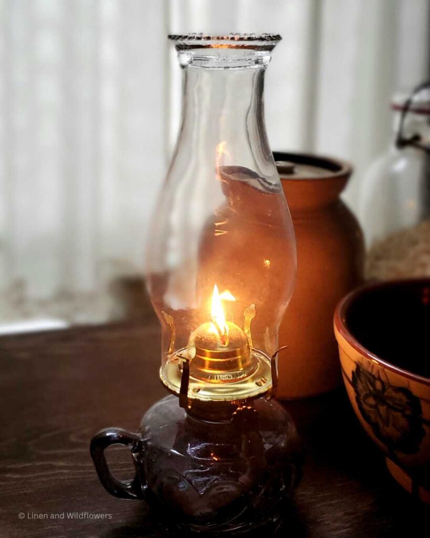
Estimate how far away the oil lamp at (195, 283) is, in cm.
38.8
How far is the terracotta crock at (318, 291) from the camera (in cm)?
48.7
